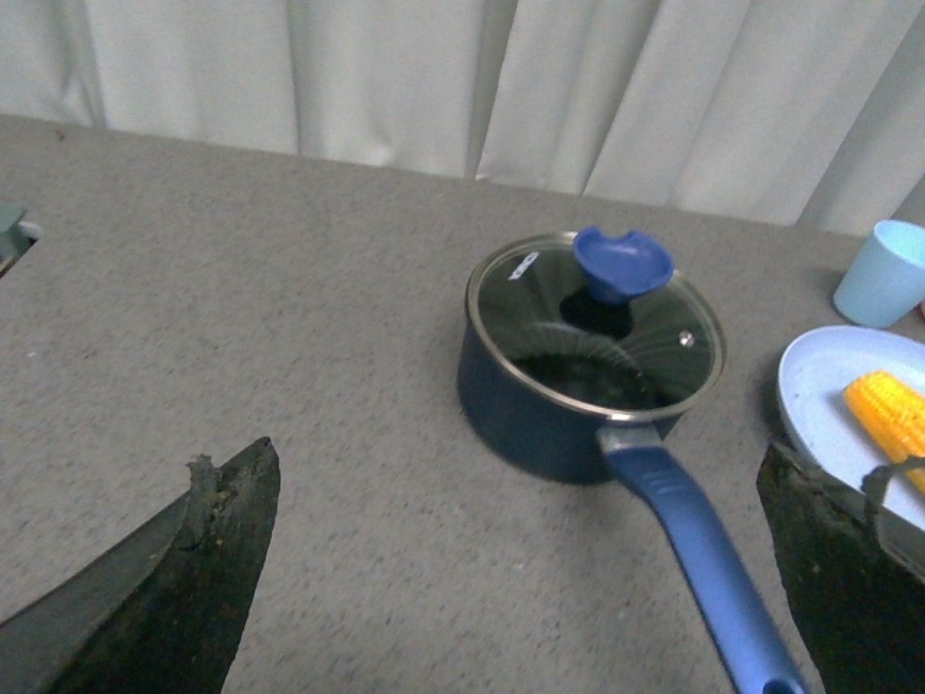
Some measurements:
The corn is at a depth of 42.2 cm.
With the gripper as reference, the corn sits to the right.
